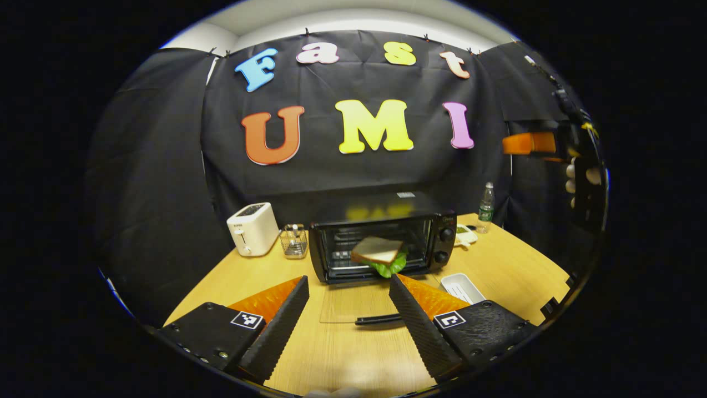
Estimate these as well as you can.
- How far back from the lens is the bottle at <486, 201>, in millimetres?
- ~522 millimetres
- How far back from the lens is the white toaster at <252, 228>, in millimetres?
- ~498 millimetres
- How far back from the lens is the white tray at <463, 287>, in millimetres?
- ~312 millimetres
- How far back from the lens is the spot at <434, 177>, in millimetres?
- ~788 millimetres
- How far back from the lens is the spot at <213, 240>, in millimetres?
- ~687 millimetres
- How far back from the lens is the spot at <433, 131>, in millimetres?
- ~741 millimetres
